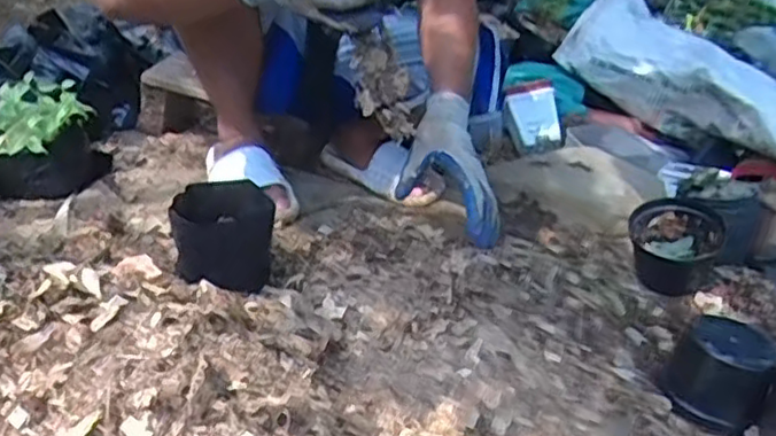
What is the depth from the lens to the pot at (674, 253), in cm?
119.5
